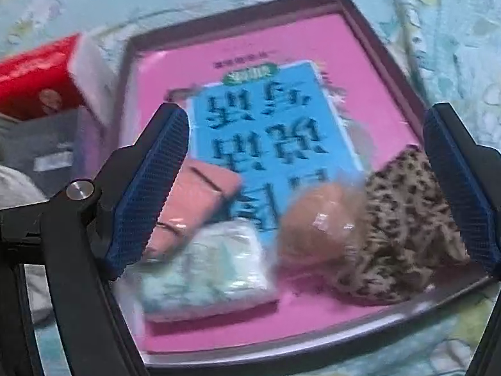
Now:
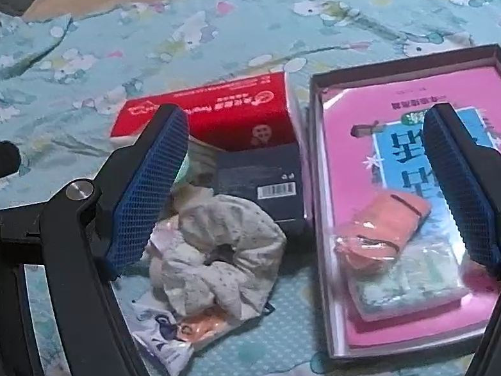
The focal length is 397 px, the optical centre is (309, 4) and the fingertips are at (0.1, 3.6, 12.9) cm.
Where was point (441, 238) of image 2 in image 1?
[247, 221]
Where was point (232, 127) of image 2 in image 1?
[23, 94]
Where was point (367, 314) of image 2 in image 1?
[150, 313]
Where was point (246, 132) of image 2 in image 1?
[36, 99]
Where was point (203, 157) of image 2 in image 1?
[1, 130]
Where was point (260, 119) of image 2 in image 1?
[46, 83]
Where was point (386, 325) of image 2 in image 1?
[180, 329]
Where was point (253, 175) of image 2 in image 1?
[37, 145]
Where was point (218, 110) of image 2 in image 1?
[15, 78]
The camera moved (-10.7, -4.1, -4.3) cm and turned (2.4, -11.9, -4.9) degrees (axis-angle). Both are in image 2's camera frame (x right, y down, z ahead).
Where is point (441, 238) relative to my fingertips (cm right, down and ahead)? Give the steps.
Same point in image 1: (247, 221)
Lens distortion: too large to triangulate
Depth ≈ 24.9 cm
Right of the camera ≈ 9.9 cm
Down from the camera ≈ 17.6 cm
Offset = (right, down, depth) - fingertips = (9.9, 17.6, 24.9) - (0.1, 3.6, 12.9) = (9.8, 14.0, 12.0) cm
Between the fingers? no
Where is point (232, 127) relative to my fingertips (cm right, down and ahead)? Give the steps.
Same point in image 1: (23, 94)
Lens distortion: too large to triangulate
Depth ≈ 32.1 cm
Right of the camera ≈ -6.6 cm
Down from the camera ≈ 10.4 cm
Offset = (right, down, depth) - fingertips = (-6.6, 10.4, 32.1) - (0.1, 3.6, 12.9) = (-6.7, 6.8, 19.2) cm
Between the fingers? no
